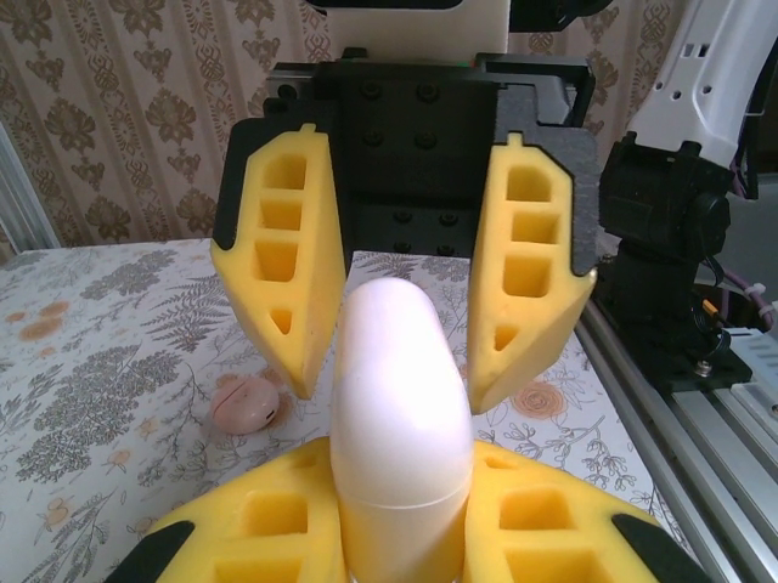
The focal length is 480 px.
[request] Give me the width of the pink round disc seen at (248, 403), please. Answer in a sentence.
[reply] A gripper closing on the pink round disc seen at (248, 403) needs an opening of about 5.0 cm.
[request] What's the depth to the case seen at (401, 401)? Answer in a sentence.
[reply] The camera is separated from the case seen at (401, 401) by 6.4 cm.
